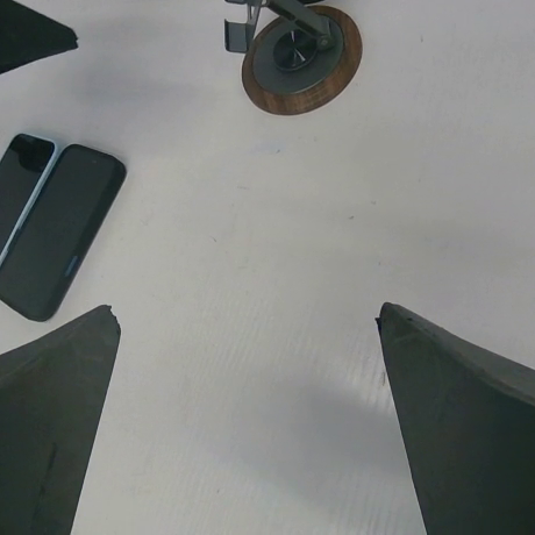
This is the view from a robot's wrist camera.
Scanning the image from left to right, would you reach the flat phones at (59, 248) before or after the gripper?
before
If I nudge the flat phones at (59, 248) horizontally to decrease its separation from the gripper, does it move right or left?
right
